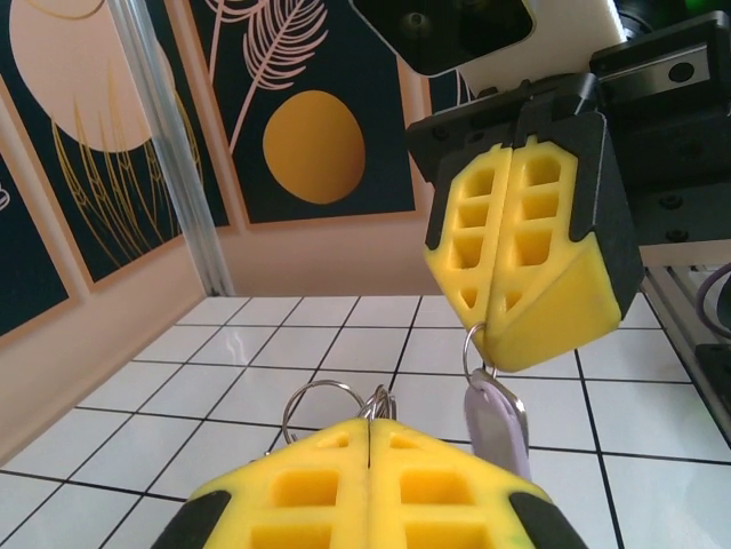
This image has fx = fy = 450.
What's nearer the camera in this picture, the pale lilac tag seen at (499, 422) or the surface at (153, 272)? pale lilac tag seen at (499, 422)
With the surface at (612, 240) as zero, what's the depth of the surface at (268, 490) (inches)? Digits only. -2.1
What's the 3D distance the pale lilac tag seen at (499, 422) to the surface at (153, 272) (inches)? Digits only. 30.1
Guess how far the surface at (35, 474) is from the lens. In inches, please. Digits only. 18.5
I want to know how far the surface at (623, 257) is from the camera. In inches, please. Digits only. 4.9
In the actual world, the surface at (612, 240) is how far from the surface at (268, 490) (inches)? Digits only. 4.1
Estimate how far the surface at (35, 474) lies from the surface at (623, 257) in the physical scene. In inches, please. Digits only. 22.8
